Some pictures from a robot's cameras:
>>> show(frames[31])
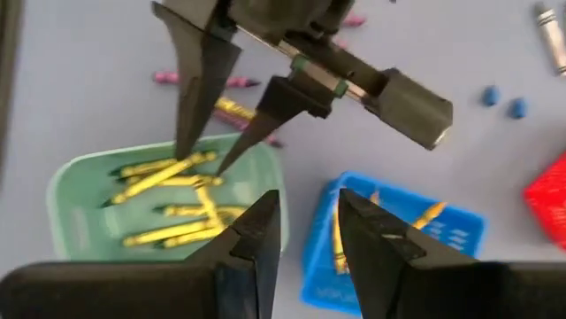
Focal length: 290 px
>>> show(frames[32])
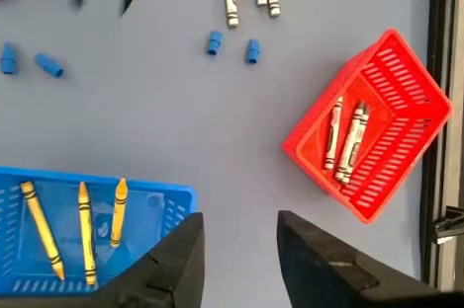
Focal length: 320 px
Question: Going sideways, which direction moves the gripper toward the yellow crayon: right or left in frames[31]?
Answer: left

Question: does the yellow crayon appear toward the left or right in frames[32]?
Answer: left

